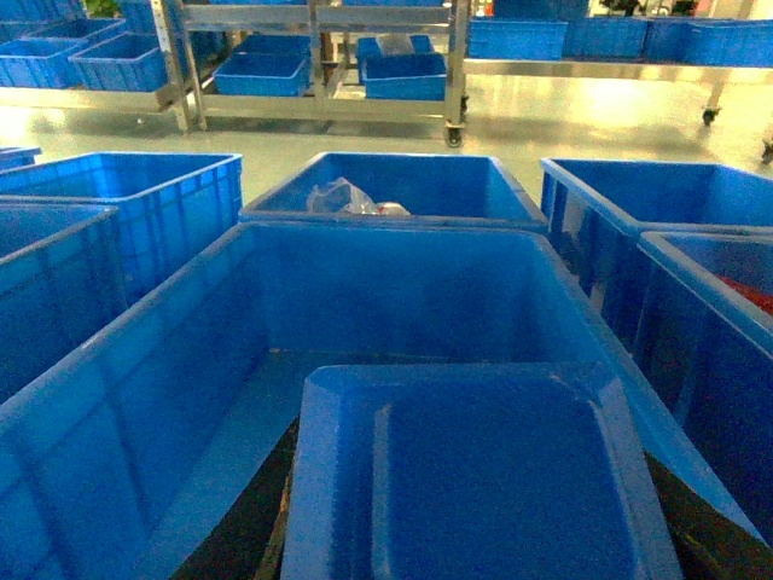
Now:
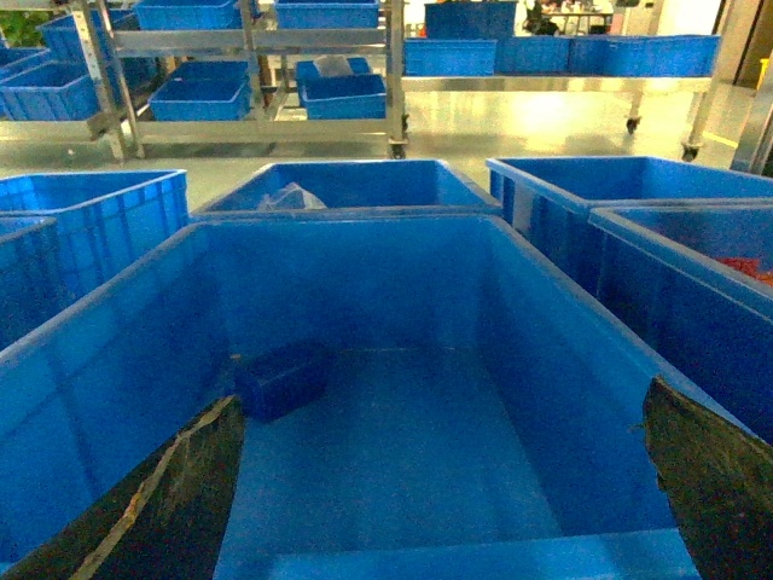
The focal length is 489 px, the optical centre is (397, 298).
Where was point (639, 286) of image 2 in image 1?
[684, 323]
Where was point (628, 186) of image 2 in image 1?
[693, 197]
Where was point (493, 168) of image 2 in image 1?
[547, 170]
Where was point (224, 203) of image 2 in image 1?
[273, 198]
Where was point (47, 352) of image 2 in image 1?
[99, 363]
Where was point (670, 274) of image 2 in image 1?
[717, 318]
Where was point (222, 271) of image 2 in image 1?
[267, 270]
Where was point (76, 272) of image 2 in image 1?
[135, 257]
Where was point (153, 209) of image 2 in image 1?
[209, 194]
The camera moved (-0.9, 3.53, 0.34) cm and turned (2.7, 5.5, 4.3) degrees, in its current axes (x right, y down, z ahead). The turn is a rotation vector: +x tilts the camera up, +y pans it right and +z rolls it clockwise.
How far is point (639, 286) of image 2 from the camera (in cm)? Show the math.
Match in image 1: (684, 323)
Lens distortion: small
Without the rotation = (684, 323) rotated by (-2.7, -5.5, -4.3) degrees = (627, 325)
Parallax in y = 325 - 286 = 39 px
Pixels from centre = 325 - 298 = 27 px
Depth = (focal length * move down - pixels from centre * move ahead) / parallax = (489 * 3.53 - 27 * 0.34) / 39 = (1726.17 - 9.18) / 39 = 1716.99 / 39 = 44.0 cm
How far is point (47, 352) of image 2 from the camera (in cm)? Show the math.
Match in image 1: (99, 363)
Lens distortion: small
Without the rotation = (99, 363) rotated by (-2.7, -5.5, -4.3) degrees = (35, 418)
Parallax in y = 418 - 352 = 66 px
Pixels from centre = 418 - 298 = 120 px
Depth = (focal length * move down - pixels from centre * move ahead) / parallax = (489 * 3.53 - 120 * 0.34) / 66 = (1726.17 - 40.8) / 66 = 1685.37 / 66 = 25.5 cm
